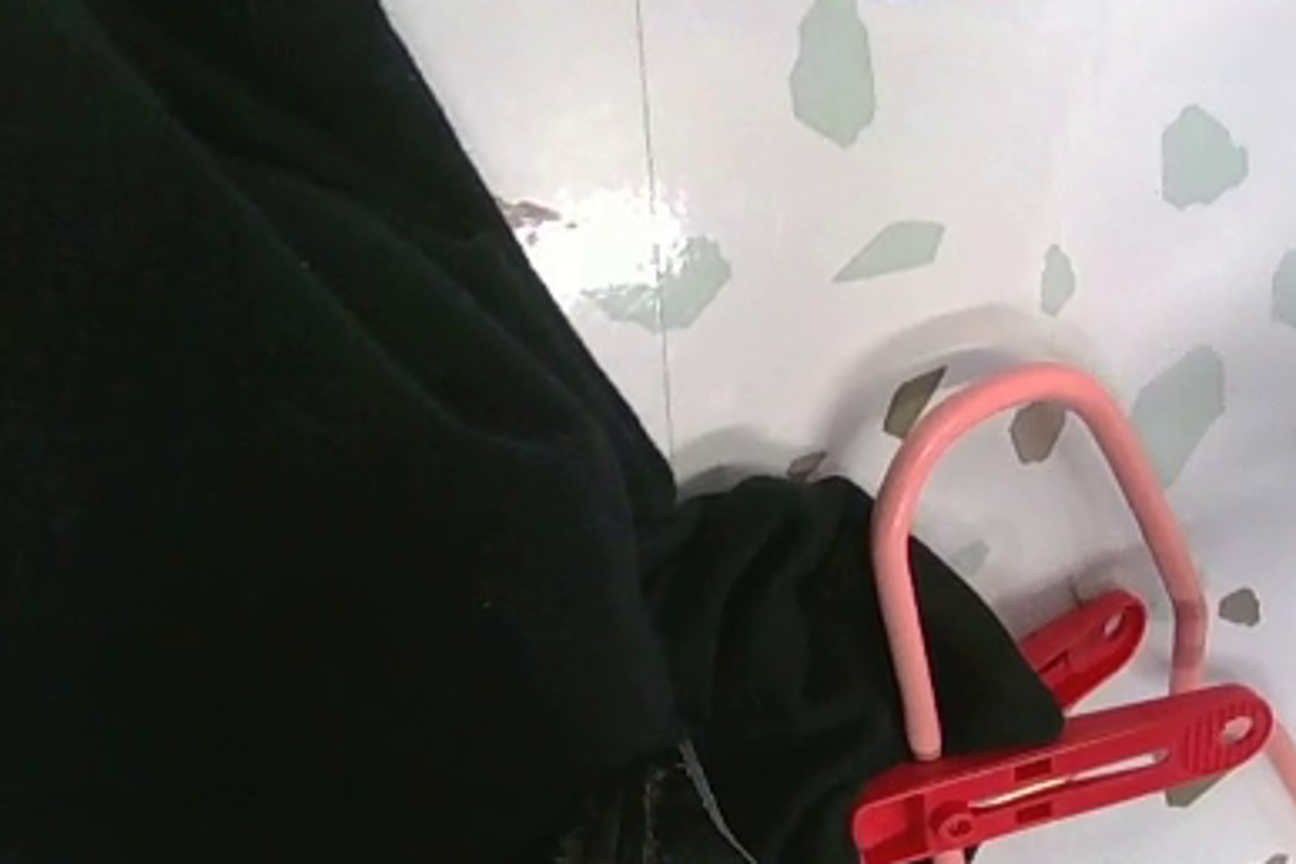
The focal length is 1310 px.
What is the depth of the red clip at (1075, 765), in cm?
17.1
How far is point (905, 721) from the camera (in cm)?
15.8
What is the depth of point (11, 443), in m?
0.111
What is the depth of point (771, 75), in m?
0.131
